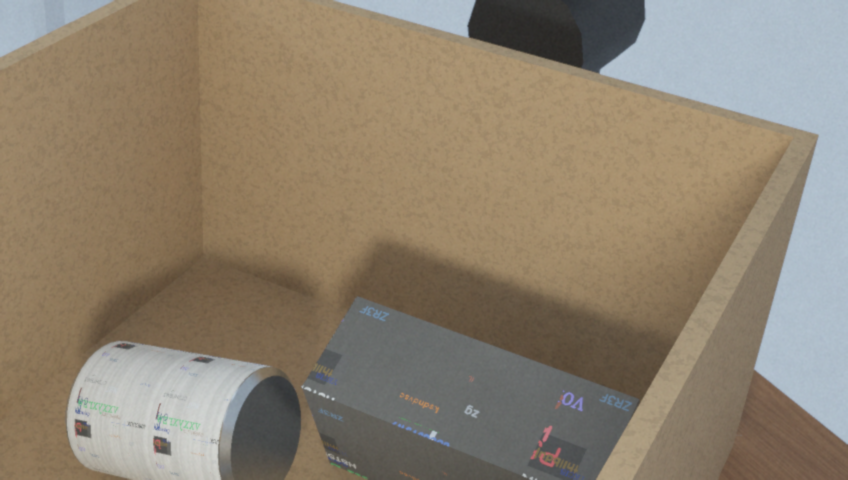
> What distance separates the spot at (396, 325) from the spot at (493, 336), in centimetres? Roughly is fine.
~15 centimetres.
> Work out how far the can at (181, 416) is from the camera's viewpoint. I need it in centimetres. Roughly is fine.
~66 centimetres.
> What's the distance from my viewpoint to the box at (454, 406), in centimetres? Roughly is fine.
~66 centimetres.
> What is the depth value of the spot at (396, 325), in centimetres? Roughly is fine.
~70 centimetres.
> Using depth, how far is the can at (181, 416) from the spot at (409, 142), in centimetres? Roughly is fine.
~23 centimetres.
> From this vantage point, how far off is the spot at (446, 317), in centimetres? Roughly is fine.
~84 centimetres.
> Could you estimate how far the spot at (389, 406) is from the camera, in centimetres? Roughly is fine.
~67 centimetres.
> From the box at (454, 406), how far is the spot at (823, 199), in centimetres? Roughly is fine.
~242 centimetres.
